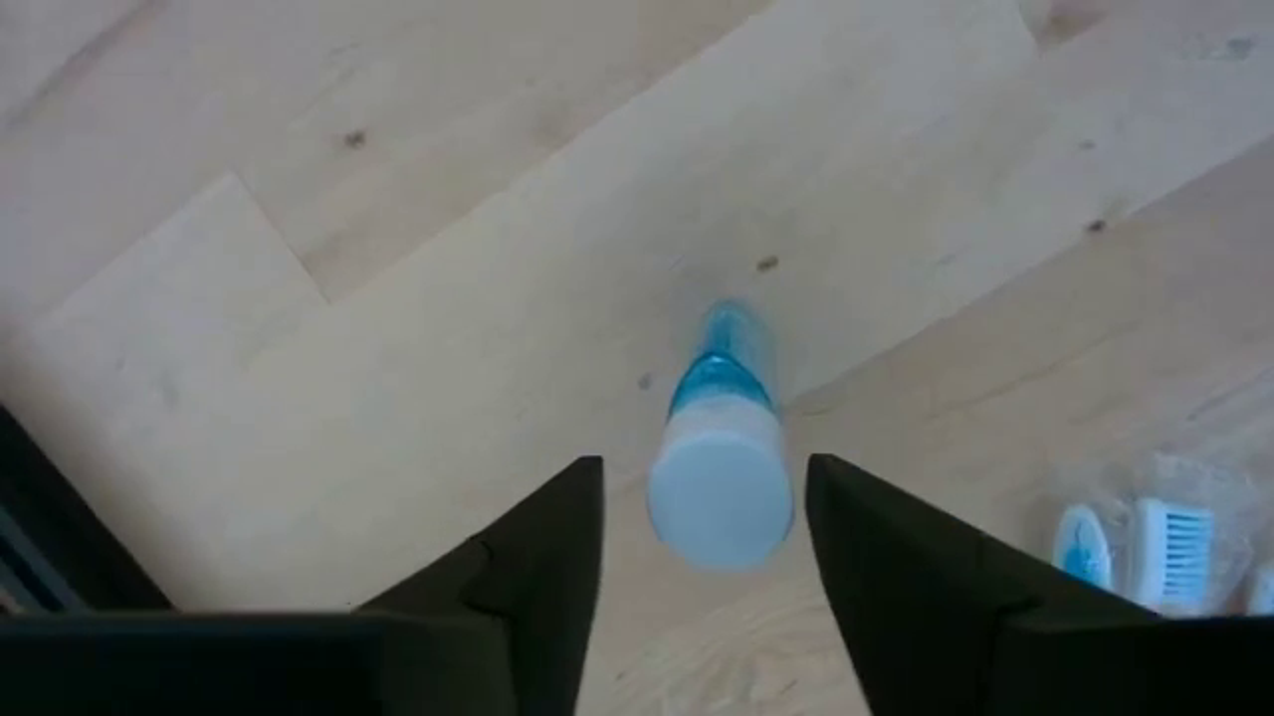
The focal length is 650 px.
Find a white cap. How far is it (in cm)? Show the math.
Position in the image: (719, 496)
Opposite edges: (649, 482), (789, 482)
Size in the image = 789 - 649 = 140 px
Actual size ≈ 2.3 cm
Depth = focal length · actual size / size in the image = 650 · 2.3 / 140 = 10.7 cm
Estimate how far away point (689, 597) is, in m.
0.207
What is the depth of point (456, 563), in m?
0.067
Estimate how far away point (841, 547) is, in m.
0.090
